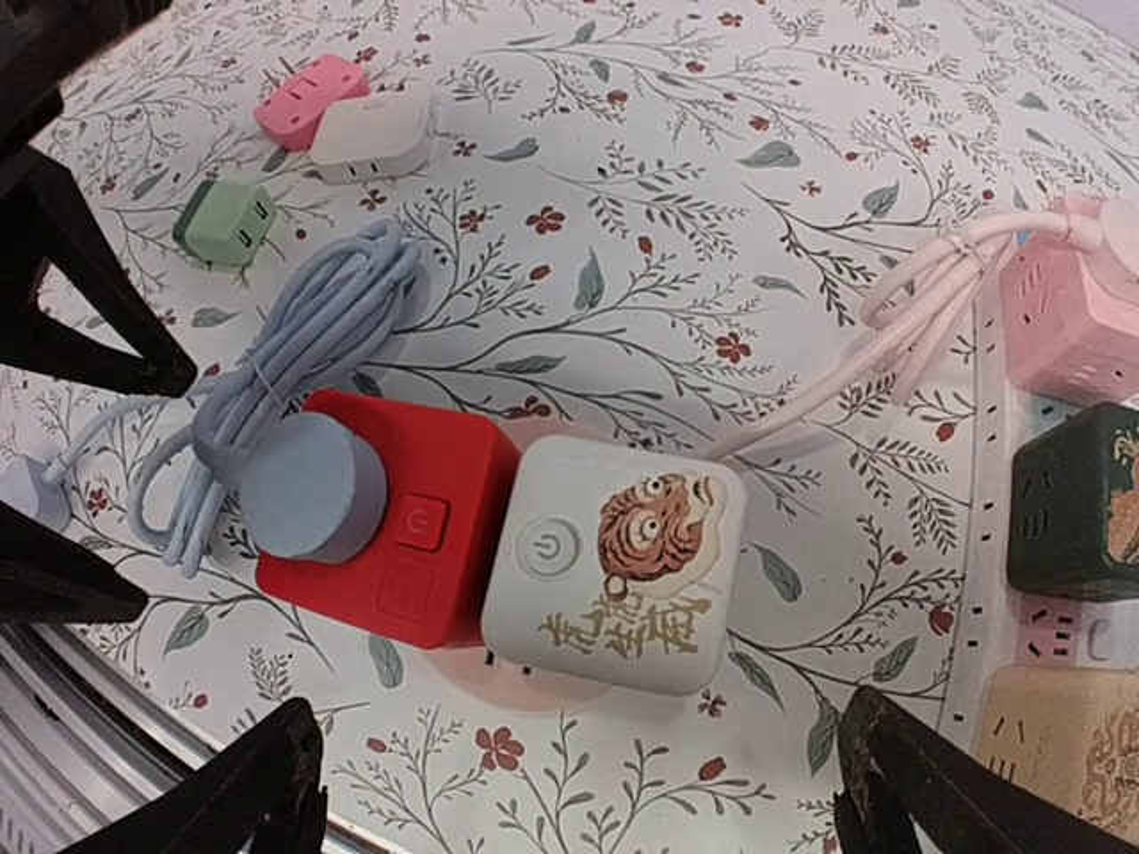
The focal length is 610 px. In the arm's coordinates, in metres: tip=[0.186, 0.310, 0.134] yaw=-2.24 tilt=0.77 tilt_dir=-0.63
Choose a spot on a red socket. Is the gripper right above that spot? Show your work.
Red socket: pixel (429, 536)
Going straight down, the gripper lands at: (592, 678)
Gap right in the image ≈ -0.036 m
Gap up in the image ≈ 0.040 m
Image right, in the arm's axes = (cos(yaw), sin(yaw)) = (cos(-2.24), sin(-2.24)) = (-0.620, -0.784)
Image up, in the arm's axes = (-sin(yaw), cos(yaw)) = (0.784, -0.620)
Move = gap right × image right + gap up × image up = -0.036 × (-0.620, -0.784) + 0.040 × (0.784, -0.620) = (0.054, 0.003) m
Target = tip + move = (0.186, 0.310) + (0.054, 0.003) = (0.240, 0.313) m
Length of the move = √(0.054² + 0.003²) = 0.054 m
Lined up (within 0.02 m)? 0.054 ≥ 0.02, so no
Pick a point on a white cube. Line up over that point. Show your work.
White cube: pixel (614, 561)
Going straight down, the gripper lands at: (592, 678)
Gap right in the image ≈ 0.007 m
Gap up in the image ≈ 0.035 m
Image right, in the arm's axes = (cos(yaw), sin(yaw)) = (cos(-2.24), sin(-2.24)) = (-0.620, -0.784)
Image up, in the arm's axes = (-sin(yaw), cos(yaw)) = (0.784, -0.620)
Move = gap right × image right + gap up × image up = 0.007 × (-0.620, -0.784) + 0.035 × (0.784, -0.620) = (0.023, -0.027) m
Target = tip + move = (0.186, 0.310) + (0.023, -0.027) = (0.209, 0.283) m
Length of the move = √(0.023² + (-0.027)²) = 0.035 m
Already lined up (within 0.02 m)? 0.035 ≥ 0.02, so no
